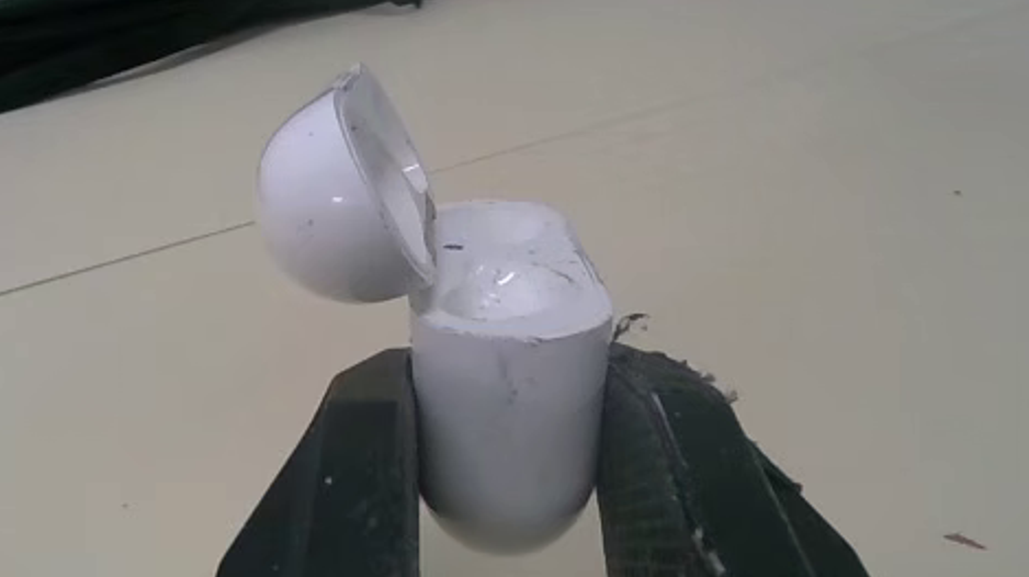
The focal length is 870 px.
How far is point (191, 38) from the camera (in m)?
0.515
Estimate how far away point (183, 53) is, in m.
0.520
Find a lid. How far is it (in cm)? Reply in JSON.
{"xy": [345, 209], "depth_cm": 7.8}
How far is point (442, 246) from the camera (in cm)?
8.7
